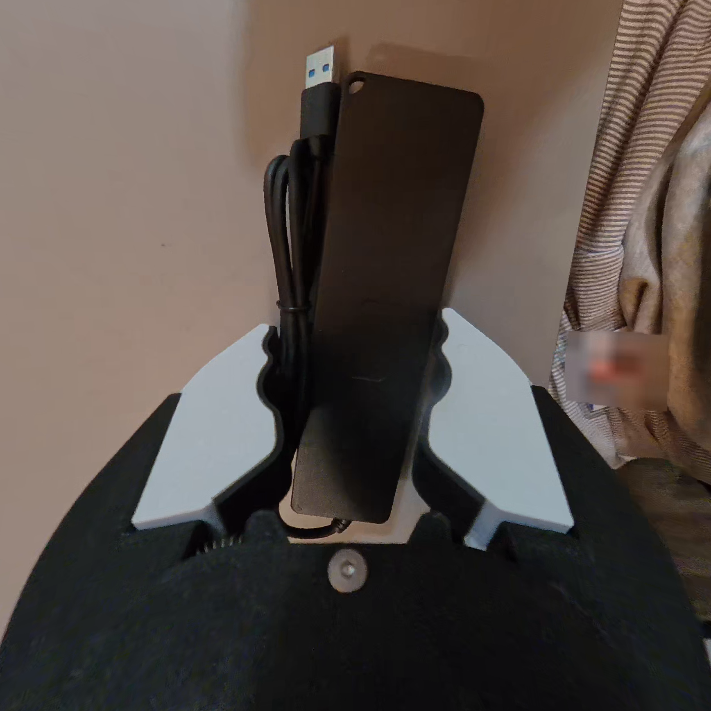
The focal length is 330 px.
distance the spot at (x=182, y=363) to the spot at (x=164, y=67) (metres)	0.118
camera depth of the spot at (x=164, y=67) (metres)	0.120
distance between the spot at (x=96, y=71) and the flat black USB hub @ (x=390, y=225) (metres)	0.126
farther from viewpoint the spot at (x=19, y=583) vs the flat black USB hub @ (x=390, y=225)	spot at (x=19, y=583)
